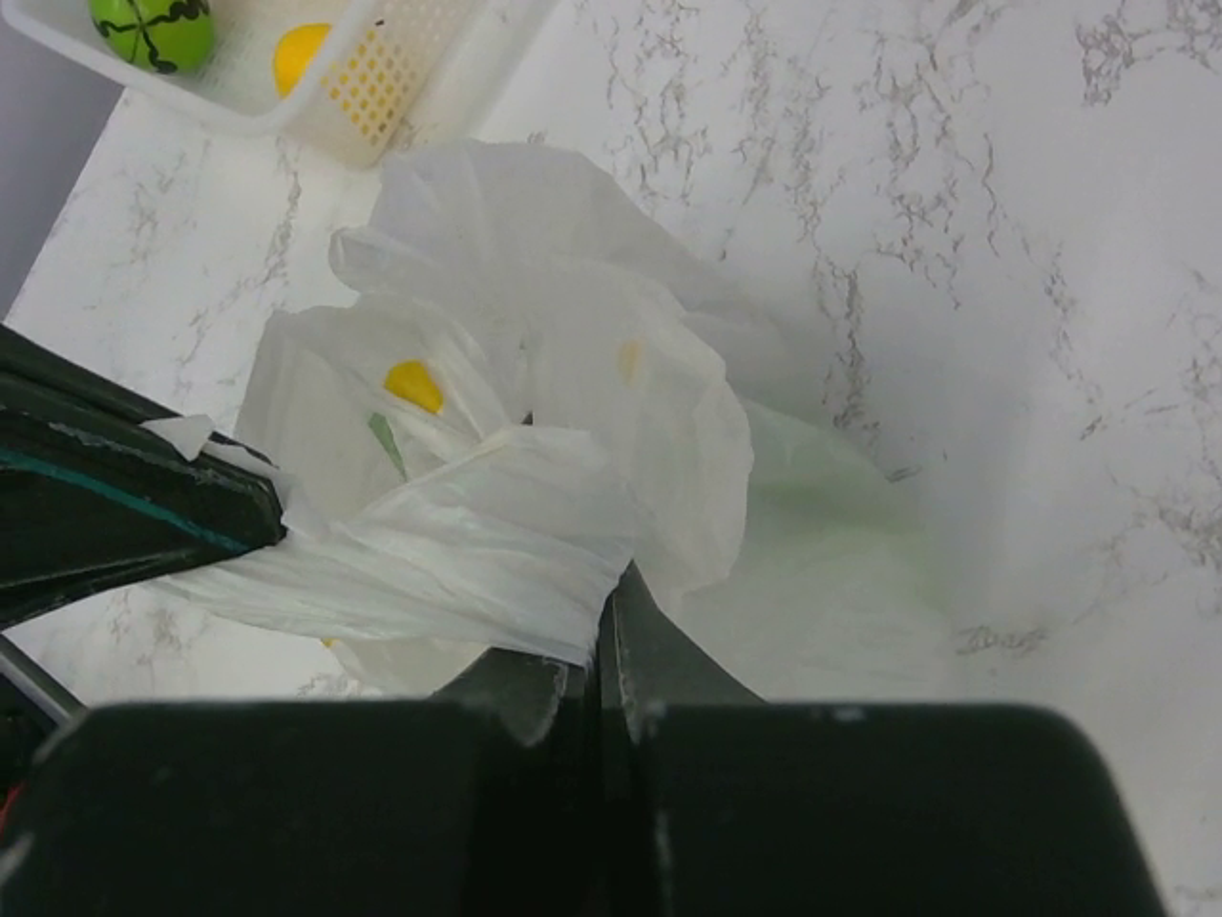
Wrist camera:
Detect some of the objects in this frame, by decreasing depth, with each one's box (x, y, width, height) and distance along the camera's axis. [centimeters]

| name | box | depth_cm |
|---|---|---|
| yellow toy fruit | [273, 23, 59, 74] | 47.4 |
| white plastic basket | [4, 0, 483, 166] | 46.6 |

